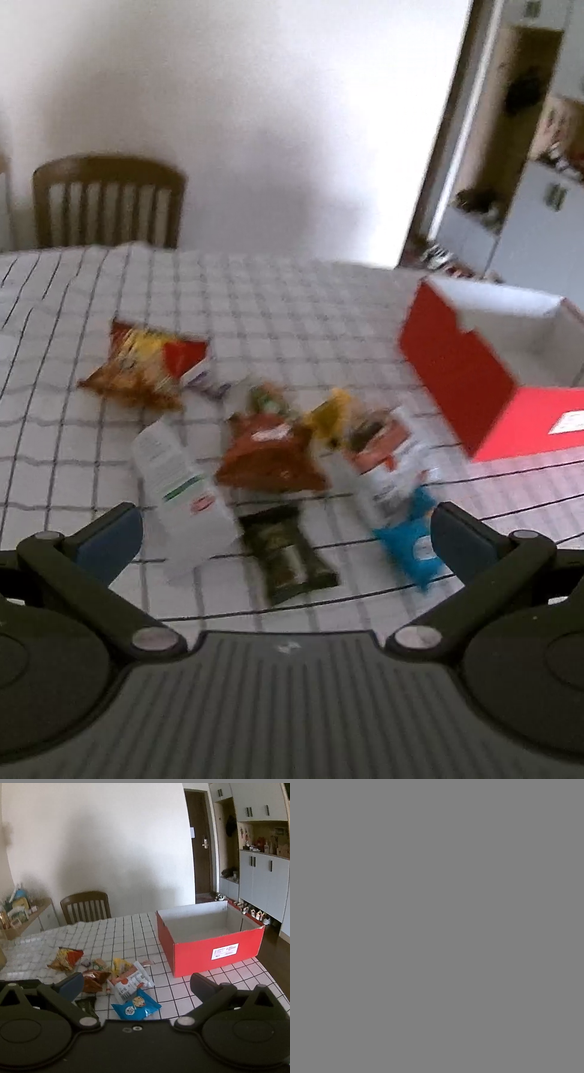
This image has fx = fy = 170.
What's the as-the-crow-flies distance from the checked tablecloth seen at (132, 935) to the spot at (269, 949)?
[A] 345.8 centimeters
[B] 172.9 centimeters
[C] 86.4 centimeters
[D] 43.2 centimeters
B
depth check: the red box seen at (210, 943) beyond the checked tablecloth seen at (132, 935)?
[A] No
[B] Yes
A
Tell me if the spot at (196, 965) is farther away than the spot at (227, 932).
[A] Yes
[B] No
B
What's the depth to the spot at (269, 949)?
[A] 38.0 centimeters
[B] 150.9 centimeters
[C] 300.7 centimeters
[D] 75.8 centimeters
B
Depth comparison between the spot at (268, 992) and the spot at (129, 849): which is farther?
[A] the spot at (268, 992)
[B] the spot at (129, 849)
B
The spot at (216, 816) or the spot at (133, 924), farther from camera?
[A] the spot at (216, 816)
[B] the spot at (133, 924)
A
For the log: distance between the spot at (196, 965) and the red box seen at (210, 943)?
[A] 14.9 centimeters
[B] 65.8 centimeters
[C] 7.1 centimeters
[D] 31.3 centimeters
C
